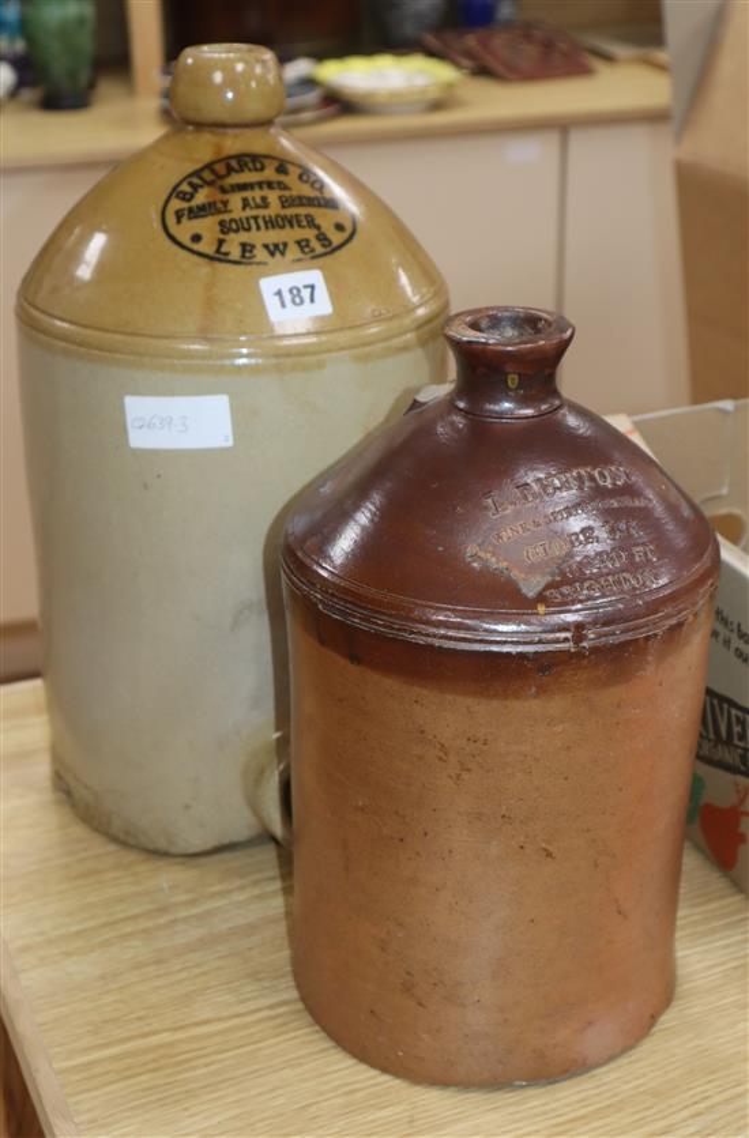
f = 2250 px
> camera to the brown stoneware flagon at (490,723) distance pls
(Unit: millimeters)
1103 mm
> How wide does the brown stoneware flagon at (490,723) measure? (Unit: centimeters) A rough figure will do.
20 cm
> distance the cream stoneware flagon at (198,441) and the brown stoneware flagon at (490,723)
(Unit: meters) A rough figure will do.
0.27 m
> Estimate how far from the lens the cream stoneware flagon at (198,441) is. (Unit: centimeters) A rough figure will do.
126 cm
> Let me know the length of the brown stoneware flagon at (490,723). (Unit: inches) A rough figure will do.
15 in
